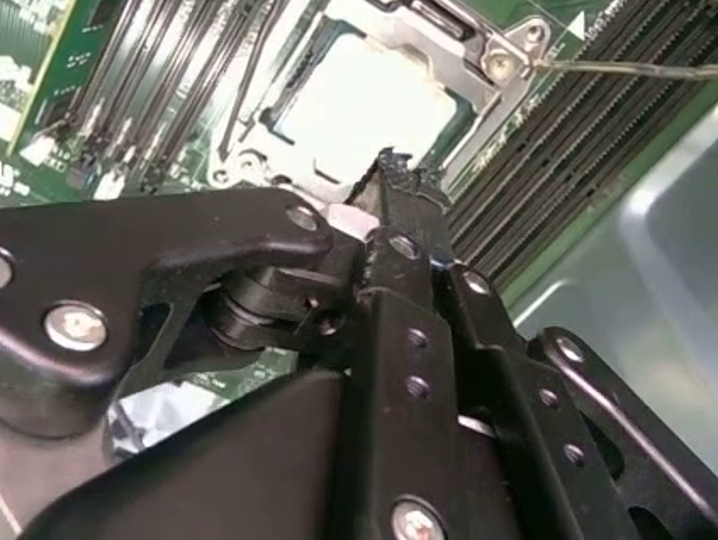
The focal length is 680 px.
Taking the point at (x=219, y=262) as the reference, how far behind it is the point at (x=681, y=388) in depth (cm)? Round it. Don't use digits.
eight centimetres
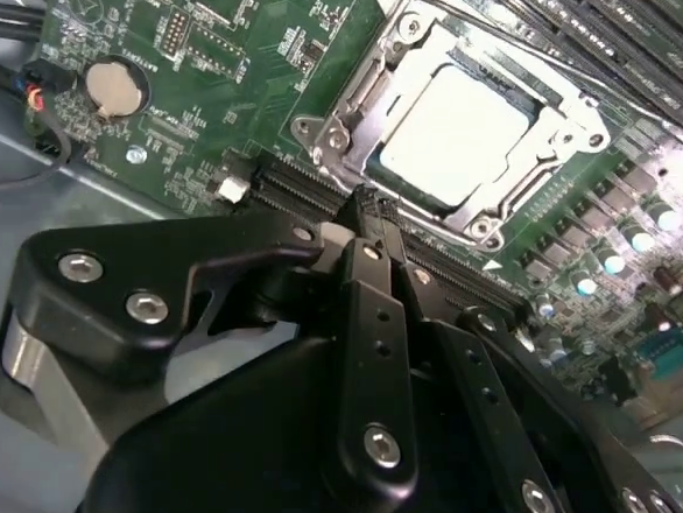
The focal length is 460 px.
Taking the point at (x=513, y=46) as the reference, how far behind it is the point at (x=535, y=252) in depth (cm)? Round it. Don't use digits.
five centimetres
